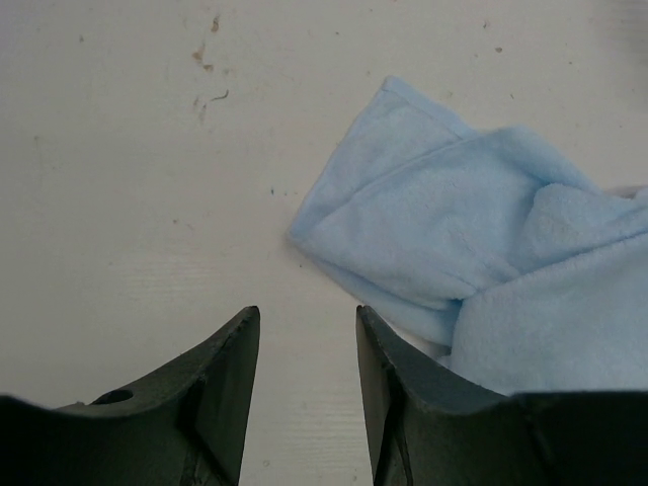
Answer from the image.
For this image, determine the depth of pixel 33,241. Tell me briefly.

The range from the camera to pixel 33,241 is 285 mm.

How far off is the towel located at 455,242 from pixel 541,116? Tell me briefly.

Taking depth into account, pixel 541,116 and the towel located at 455,242 are 148 mm apart.

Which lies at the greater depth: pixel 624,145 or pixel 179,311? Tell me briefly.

Looking at pixel 624,145 and pixel 179,311, the one further back is pixel 624,145.

